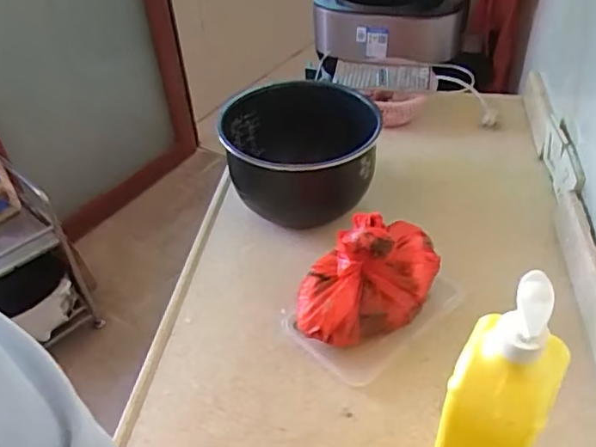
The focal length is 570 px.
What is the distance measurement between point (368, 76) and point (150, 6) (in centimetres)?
142.3

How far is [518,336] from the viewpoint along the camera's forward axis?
0.40m

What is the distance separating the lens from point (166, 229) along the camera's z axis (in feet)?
6.39

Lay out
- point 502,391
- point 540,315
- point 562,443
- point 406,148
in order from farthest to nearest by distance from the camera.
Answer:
point 406,148, point 562,443, point 502,391, point 540,315

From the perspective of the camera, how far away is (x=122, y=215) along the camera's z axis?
2.11m

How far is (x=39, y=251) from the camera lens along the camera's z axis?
61.12 inches

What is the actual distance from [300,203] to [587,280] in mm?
388

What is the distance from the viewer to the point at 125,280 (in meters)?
1.89

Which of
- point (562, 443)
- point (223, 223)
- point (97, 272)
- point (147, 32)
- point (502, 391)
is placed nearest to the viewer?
point (502, 391)

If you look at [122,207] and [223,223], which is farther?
[122,207]

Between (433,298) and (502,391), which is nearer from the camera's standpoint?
(502,391)

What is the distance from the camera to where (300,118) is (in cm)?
88.1

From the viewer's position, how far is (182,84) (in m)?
2.37

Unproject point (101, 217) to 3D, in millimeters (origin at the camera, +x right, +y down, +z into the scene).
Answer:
(-756, -22, 2216)

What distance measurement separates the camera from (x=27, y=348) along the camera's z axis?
1.167 ft

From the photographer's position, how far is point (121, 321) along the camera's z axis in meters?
1.83

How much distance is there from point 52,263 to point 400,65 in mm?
1069

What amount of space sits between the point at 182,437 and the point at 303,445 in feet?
0.42

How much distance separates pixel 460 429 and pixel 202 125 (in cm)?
214.7

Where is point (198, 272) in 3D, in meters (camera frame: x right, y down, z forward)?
(-0.133, 0.066, 0.762)

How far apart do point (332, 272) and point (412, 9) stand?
27.54 inches

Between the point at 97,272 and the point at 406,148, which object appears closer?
the point at 406,148

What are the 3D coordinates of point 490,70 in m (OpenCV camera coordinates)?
(0.429, -0.342, 1.258)
